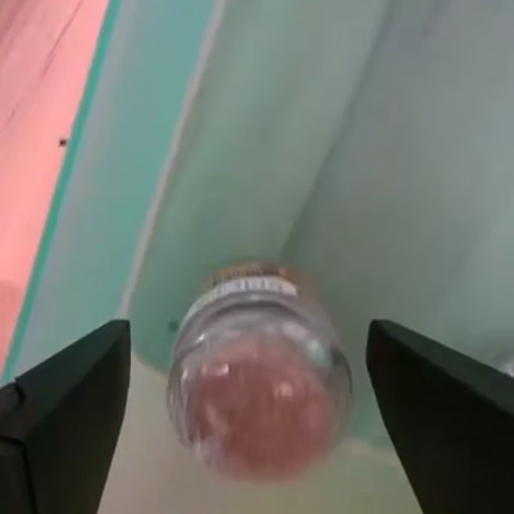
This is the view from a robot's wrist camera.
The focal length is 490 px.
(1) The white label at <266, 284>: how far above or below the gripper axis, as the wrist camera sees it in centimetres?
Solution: You need 0.8 centimetres up.
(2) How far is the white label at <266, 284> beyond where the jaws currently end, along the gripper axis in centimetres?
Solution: About 1.1 centimetres, forward only.
